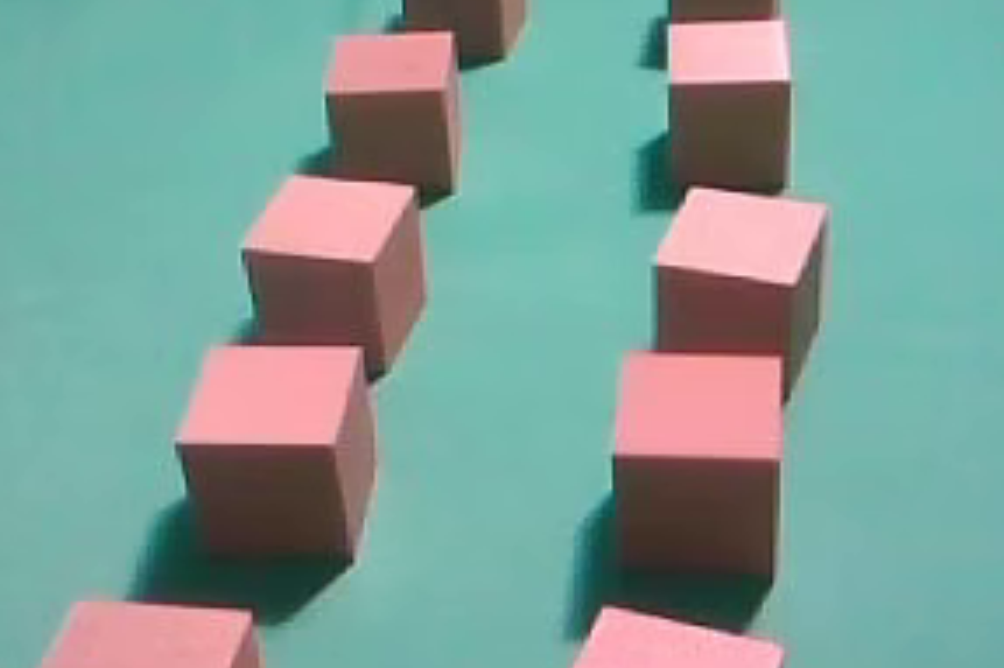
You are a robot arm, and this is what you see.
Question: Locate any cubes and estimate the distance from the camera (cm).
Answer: x=694, y=459, 30 cm

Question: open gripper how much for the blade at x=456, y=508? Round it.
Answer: blade not found

